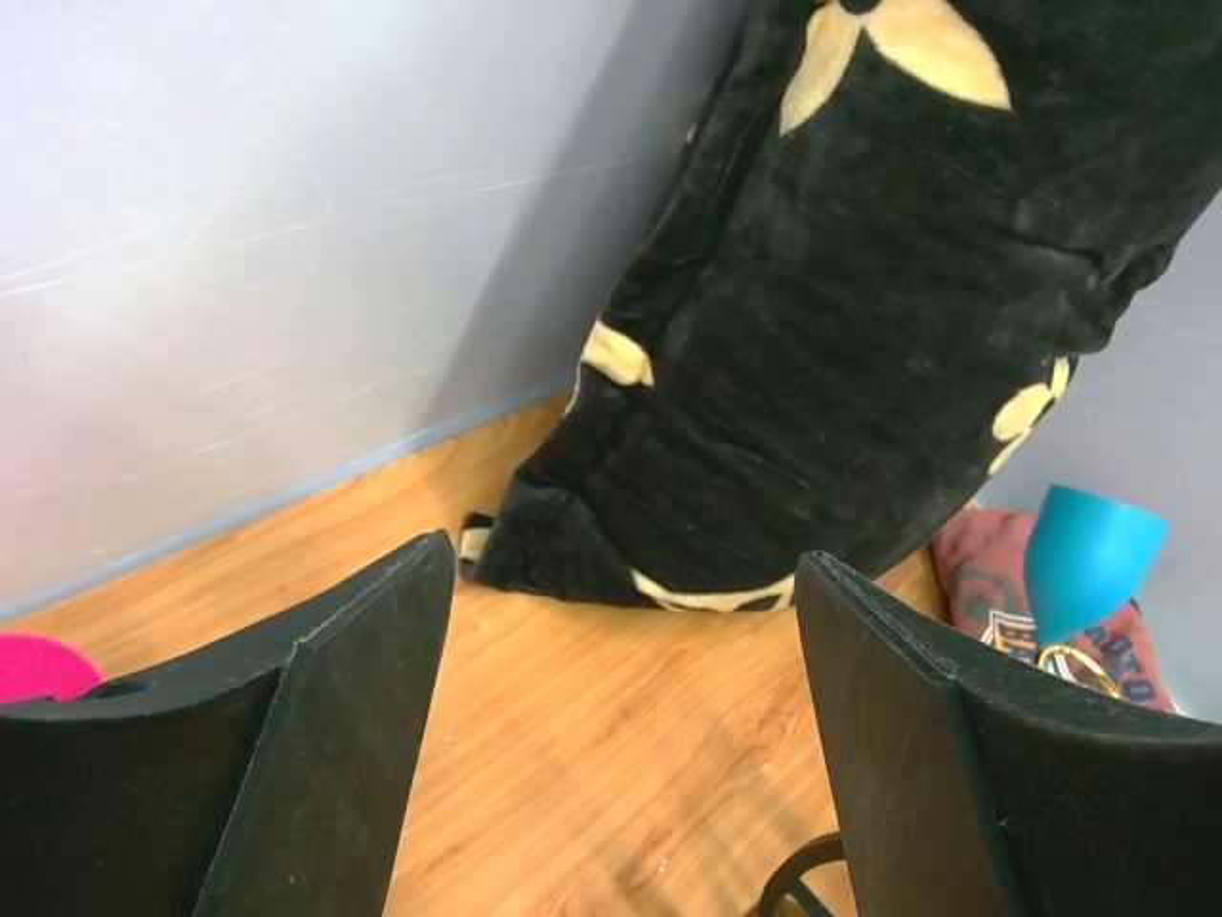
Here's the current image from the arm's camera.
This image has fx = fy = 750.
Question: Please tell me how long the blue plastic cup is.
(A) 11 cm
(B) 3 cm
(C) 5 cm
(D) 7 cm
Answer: (A)

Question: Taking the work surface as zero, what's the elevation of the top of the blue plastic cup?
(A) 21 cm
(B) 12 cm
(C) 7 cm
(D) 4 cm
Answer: (A)

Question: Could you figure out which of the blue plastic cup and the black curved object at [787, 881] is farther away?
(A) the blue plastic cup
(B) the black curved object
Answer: (A)

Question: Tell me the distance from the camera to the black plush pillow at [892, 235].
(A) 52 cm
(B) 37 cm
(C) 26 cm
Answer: (B)

